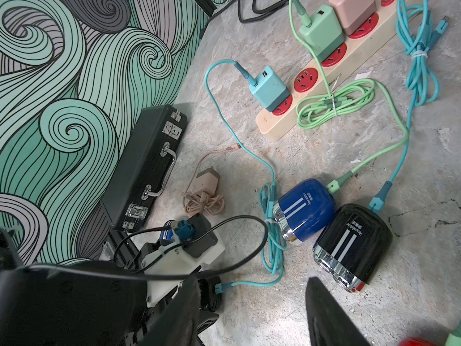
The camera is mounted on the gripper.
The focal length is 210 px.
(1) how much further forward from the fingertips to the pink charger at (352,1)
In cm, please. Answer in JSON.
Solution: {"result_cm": 23.6}
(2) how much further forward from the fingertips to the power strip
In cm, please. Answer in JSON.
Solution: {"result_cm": 24.1}
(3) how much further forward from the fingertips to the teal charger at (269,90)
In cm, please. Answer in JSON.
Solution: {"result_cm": 24.3}
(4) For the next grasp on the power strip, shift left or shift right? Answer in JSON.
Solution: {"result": "right"}
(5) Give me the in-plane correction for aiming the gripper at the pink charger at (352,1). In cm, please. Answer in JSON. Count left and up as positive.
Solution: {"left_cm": -11.7, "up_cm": 14.4}
